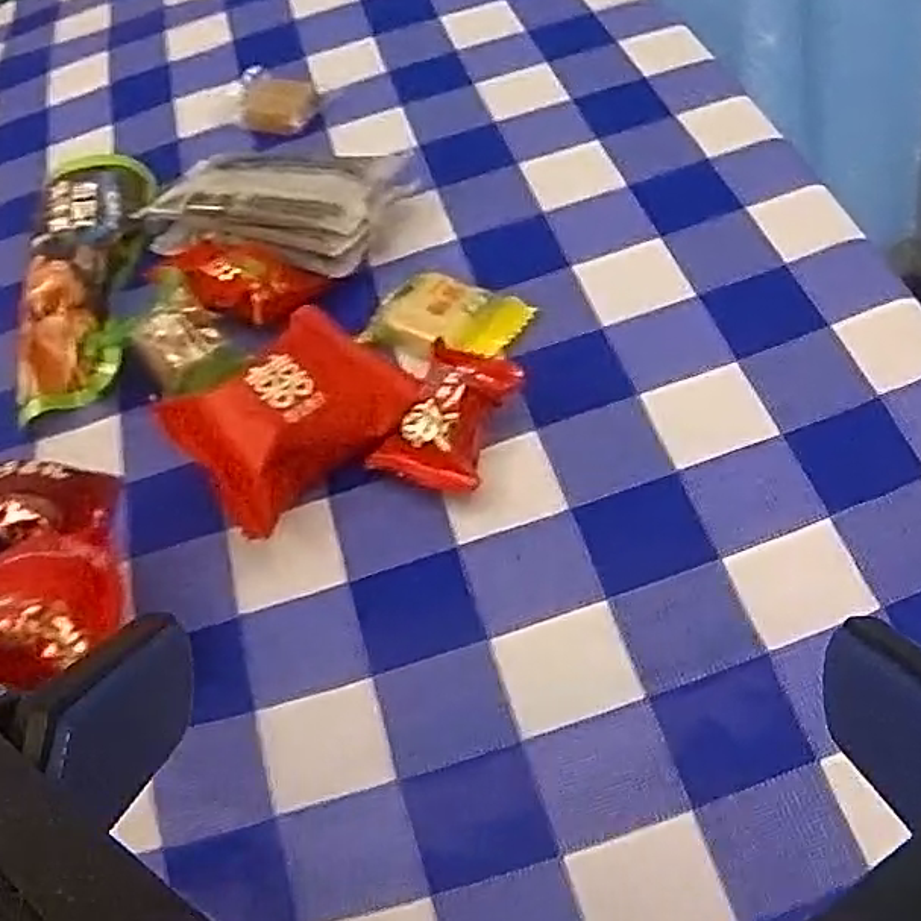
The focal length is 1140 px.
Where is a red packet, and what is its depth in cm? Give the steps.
Pixel: (437, 436)
Edges: (418, 484), (473, 356)
Apparent span = √((473 − 418)² + (484 − 356)²) = 139 px
Actual span ≈ 3.6 cm
Depth = focal length × actual span ÷ apparent span = 1140 × 3.6 ÷ 139 = 29.5 cm
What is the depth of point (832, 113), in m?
1.093
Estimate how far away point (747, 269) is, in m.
0.329
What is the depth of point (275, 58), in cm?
45.3
